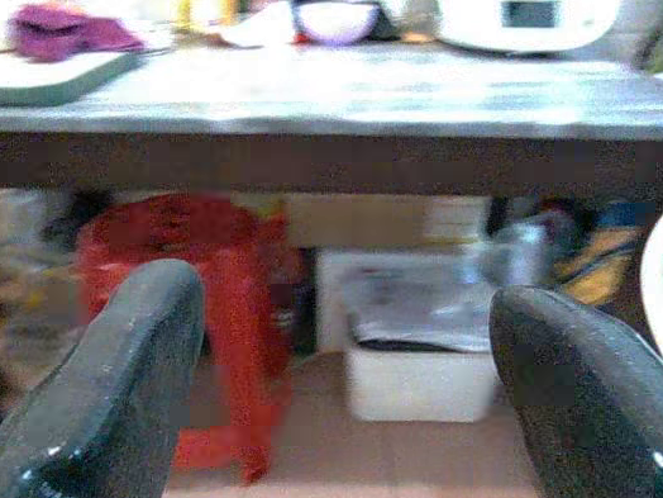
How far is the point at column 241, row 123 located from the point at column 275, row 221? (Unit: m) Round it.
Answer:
About 0.61 m.
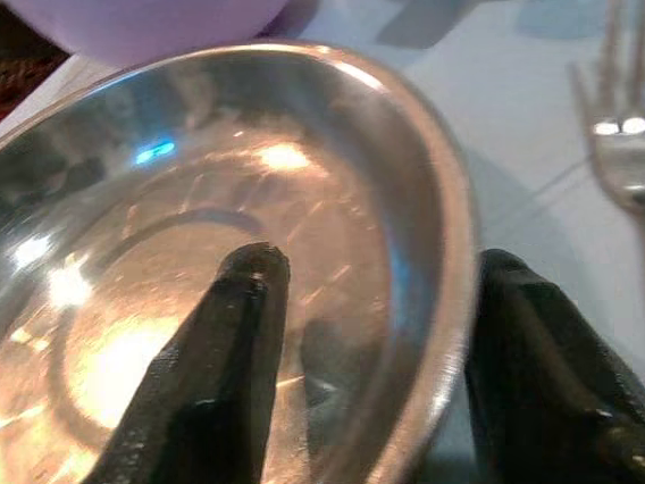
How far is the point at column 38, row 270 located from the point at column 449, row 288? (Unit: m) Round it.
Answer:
About 0.15 m.
